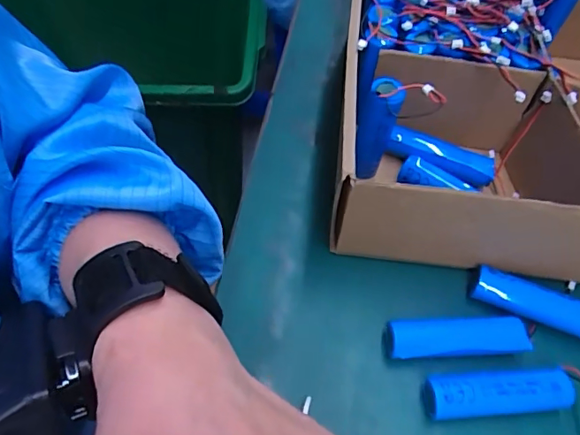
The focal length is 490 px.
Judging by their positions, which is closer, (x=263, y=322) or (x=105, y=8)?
(x=263, y=322)

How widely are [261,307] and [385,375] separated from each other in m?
0.072

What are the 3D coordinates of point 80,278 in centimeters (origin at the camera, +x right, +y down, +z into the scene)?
(-8.6, 2.5, 20.3)

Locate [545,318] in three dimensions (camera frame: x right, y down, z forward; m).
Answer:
(0.132, 0.053, 0.254)

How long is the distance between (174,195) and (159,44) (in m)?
0.759

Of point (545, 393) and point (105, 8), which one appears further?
point (105, 8)

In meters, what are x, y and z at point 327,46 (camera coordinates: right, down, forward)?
(0.029, -0.132, 0.379)

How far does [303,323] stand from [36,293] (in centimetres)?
13.0

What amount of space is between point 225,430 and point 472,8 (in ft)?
0.848

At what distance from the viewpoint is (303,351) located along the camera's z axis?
0.816 feet

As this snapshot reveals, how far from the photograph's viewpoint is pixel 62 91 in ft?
0.824

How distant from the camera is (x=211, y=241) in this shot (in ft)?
0.815

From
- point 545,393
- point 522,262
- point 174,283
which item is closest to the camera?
point 174,283

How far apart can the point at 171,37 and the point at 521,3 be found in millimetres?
722

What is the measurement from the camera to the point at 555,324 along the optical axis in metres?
0.253

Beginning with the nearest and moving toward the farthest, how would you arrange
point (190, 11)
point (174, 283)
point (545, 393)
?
point (174, 283) < point (545, 393) < point (190, 11)

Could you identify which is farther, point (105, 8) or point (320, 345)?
point (105, 8)

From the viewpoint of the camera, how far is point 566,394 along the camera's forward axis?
0.743 feet

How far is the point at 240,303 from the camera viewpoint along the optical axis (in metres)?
0.261

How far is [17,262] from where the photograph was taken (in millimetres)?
225

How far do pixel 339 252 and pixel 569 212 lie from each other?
11.5 cm

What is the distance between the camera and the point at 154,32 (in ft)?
2.868

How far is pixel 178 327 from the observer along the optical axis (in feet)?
0.620
